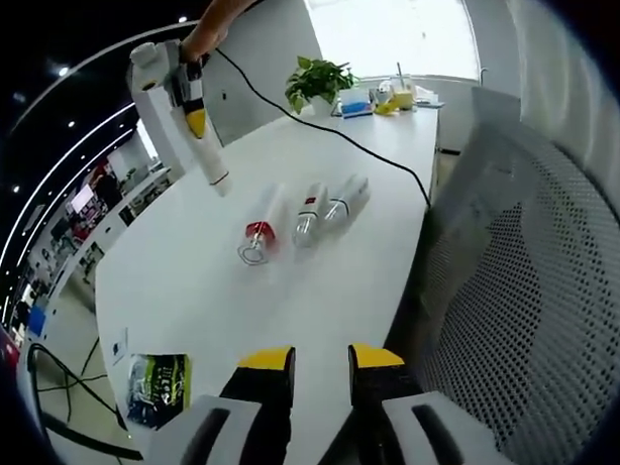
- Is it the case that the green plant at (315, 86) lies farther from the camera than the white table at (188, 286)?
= yes
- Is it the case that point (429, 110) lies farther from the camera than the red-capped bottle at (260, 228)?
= yes
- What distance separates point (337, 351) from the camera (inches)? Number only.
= 6.7
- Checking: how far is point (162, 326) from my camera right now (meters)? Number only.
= 0.247
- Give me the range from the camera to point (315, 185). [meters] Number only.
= 0.354
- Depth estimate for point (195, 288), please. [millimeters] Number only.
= 289
